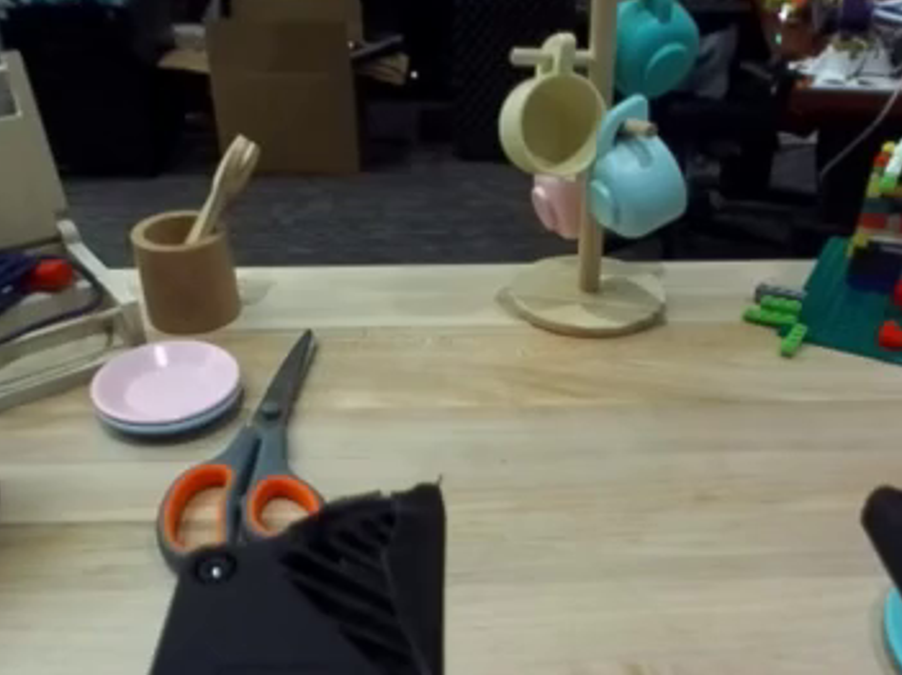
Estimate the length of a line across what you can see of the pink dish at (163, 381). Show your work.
True size ≈ 7.8 cm
Opposite edges: (90, 387), (236, 377)
Size in pixels = √((236 - 90)² + (387 - 377)²) = 146 px
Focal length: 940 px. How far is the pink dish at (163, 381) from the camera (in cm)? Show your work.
Distance = focal length · true size / size in pixels = 940 · 7.8 / 146 = 50.2 cm
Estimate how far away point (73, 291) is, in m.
0.544
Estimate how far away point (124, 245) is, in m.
2.733
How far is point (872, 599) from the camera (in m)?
0.401
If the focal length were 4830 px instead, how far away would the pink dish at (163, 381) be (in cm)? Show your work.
Distance = focal length · true size / size in pixels = 4830 · 7.8 / 146 = 258.0 cm
